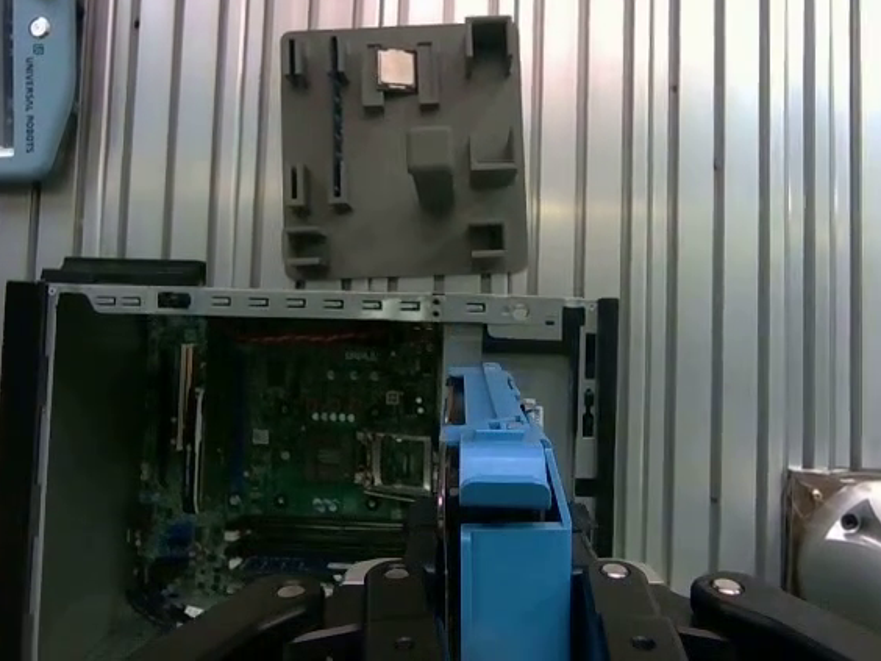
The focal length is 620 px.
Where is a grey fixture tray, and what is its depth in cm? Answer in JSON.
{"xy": [428, 196], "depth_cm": 49.8}
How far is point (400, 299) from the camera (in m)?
0.359
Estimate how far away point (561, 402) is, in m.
0.371
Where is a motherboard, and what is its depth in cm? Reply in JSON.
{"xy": [289, 449], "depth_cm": 50.8}
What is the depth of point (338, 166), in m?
0.514
